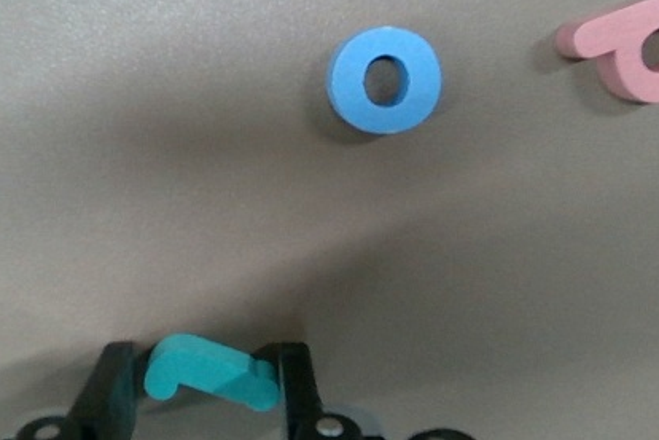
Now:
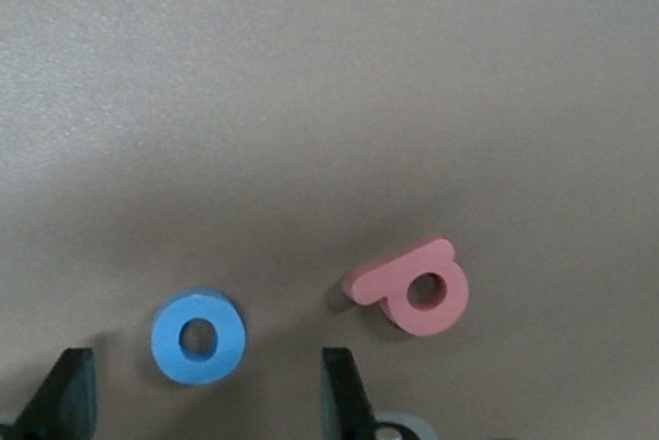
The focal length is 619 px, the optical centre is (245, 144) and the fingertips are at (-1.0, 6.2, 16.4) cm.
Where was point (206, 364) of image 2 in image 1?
[393, 110]
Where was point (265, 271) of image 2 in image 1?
[464, 16]
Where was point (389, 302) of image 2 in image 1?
[617, 57]
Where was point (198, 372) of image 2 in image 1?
[384, 119]
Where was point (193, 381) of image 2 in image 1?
[377, 130]
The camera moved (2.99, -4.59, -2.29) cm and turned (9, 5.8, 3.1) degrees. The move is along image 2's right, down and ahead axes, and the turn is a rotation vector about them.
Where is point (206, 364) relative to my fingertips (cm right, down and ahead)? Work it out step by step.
Same point in image 1: (393, 110)
Lens distortion: small
With the camera's turn undone = (393, 110) rotated by (-9, -5.8, -3.1) degrees = (329, 201)
Disparity in y = 201 − 364 = -163 px
Pixels from centre = 201 − 144 = 57 px
Depth = (focal length × move down − pixels from centre × move ahead) ÷ disparity = (619 × (-4.59) − 57 × (-2.29)) ÷ (-163) = (-2841.21 − (-130.53)) ÷ (-163) = -2710.68 ÷ (-163) = 16.6 cm
Right of the camera = (x − centre x) × depth ÷ focal length = (206 − 245) × 16.6 ÷ 619 = -1.0 cm
Down from the camera = (y − centre y) × depth ÷ focal length = (364 − 144) × 16.6 ÷ 619 = 5.9 cm
Offset = (right, down, depth) − fingertips = (-1.0, 5.9, 16.6) − (-1.0, 6.2, 16.4) = (0.0, -0.3, 0.2) cm
Between the fingers? yes
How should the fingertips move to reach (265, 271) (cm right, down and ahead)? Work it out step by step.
Same point in image 1: (464, 16)
Lens distortion: small
With the camera's turn undone = (464, 16) rotated by (-9, -5.8, -3.1) degrees = (388, 108)
Disparity in y = 108 − 271 = -163 px
Pixels from centre = 108 − 144 = -36 px
Depth = (focal length × move down − pixels from centre × move ahead) ÷ disparity = (619 × (-4.59) − (-36) × (-2.29)) ÷ (-163) = (-2841.21 − 82.44) ÷ (-163) = -2923.65 ÷ (-163) = 17.9 cm
Right of the camera = (x − centre x) × depth ÷ focal length = (265 − 245) × 17.9 ÷ 619 = 0.6 cm
Down from the camera = (y − centre y) × depth ÷ focal length = (271 − 144) × 17.9 ÷ 619 = 3.7 cm
Offset = (right, down, depth) − fingertips = (0.6, 3.7, 17.9) − (-1.0, 6.2, 16.4) = (1.6, -2.5, 1.5) cm
Between the fingers? no
